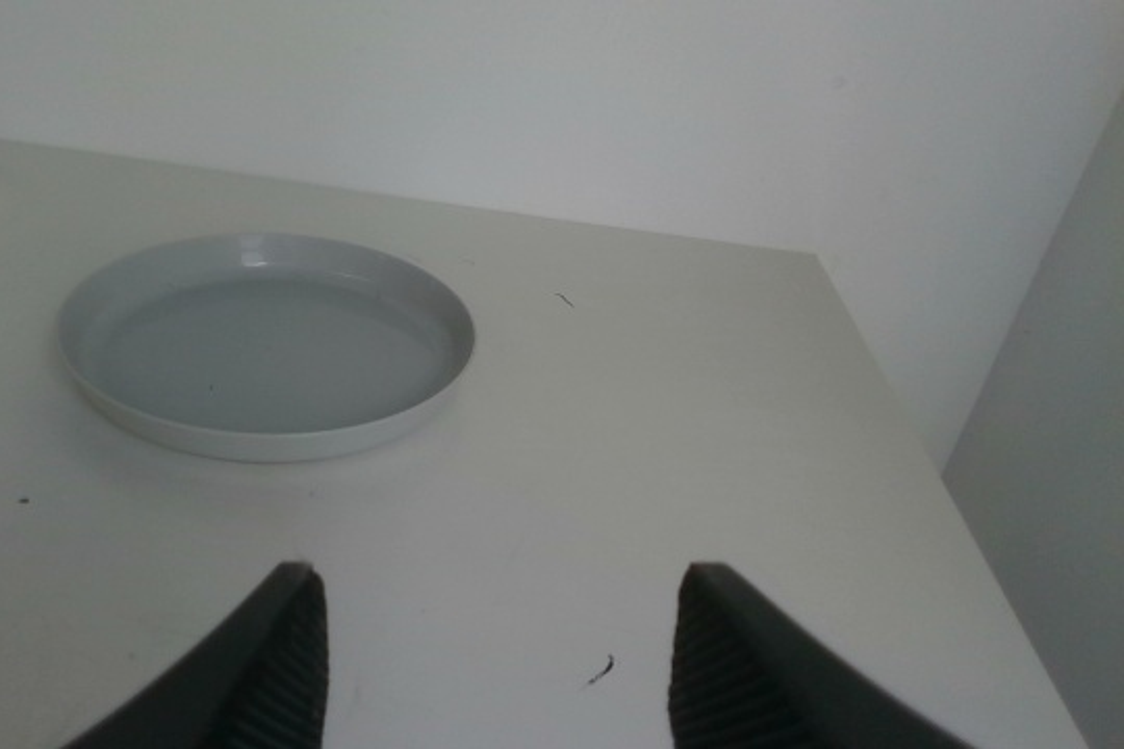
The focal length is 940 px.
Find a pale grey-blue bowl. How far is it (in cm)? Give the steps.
Location: (265, 344)
Opposite edges: (59, 347), (473, 347)
Apparent size = 473 - 59 = 414 px
Actual size ≈ 18.2 cm
Depth = focal length * actual size / apparent size = 940 * 18.2 / 414 = 41.3 cm
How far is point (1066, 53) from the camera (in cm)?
54.8
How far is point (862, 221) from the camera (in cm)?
61.2
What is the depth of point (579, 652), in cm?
30.8
